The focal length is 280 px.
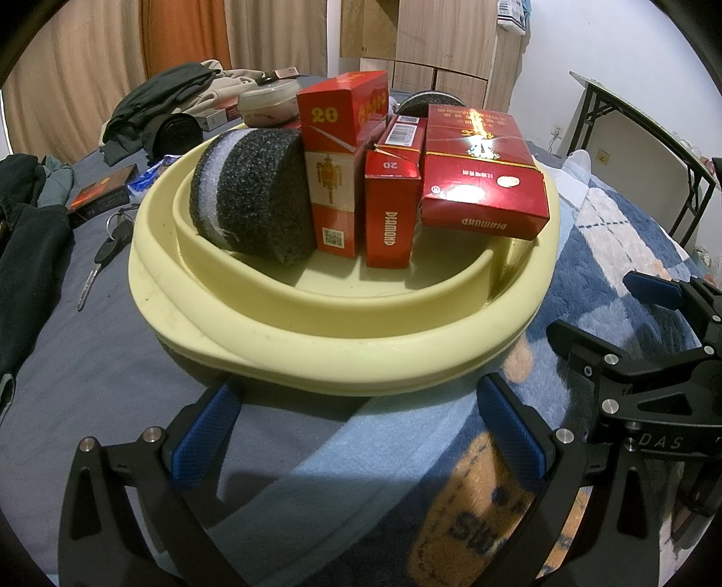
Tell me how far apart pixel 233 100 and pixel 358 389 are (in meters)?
0.449

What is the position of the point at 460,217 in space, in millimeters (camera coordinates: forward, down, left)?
(94, -29, -38)

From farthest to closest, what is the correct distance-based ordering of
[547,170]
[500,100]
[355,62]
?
1. [355,62]
2. [500,100]
3. [547,170]

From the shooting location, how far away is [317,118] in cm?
9.1

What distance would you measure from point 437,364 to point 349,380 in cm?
2.5

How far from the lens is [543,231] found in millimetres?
101

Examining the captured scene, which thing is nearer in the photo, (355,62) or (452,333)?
(452,333)

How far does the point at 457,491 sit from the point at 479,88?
1.855 metres

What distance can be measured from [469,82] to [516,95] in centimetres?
45.5

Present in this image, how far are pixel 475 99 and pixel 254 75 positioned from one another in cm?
147.9

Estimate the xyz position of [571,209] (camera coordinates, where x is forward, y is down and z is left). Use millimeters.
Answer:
(171, -72, -176)

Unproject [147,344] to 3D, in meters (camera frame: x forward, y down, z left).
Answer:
(0.126, 0.027, 0.120)

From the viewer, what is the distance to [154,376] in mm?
114

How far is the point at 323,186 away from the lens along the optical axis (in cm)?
11.5

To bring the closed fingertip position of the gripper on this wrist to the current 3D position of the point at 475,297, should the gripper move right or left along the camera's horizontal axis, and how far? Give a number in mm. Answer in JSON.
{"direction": "right", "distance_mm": 47}

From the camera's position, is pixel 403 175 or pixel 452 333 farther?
pixel 403 175

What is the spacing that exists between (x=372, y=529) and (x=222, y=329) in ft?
0.279

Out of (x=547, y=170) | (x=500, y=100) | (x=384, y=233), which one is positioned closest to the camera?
(x=384, y=233)

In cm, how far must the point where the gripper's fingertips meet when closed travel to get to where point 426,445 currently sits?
5.2

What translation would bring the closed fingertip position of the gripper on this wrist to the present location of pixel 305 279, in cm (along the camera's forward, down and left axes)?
(0.4, -4.4, 2.5)

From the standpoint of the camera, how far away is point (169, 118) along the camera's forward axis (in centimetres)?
22.4

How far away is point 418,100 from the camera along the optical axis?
14.5 centimetres

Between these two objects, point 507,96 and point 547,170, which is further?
point 507,96

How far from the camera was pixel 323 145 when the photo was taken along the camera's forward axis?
10.0 centimetres

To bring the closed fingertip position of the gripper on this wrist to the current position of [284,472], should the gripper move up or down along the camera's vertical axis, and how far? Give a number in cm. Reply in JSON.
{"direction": "down", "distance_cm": 3.3}

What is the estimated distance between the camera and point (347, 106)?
8.4cm

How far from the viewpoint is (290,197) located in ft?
0.350
